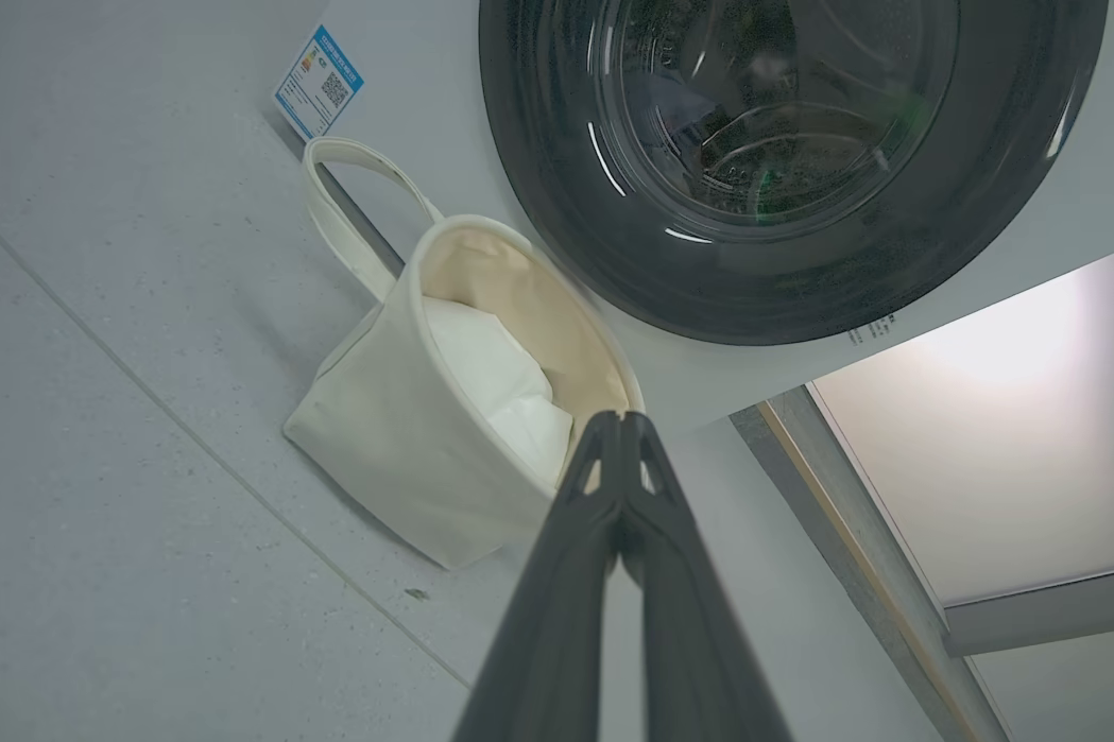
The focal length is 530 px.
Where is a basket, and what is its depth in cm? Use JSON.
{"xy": [404, 445], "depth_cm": 44.0}
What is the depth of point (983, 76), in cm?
39.9
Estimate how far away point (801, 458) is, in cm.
146.4
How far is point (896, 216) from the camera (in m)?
0.471
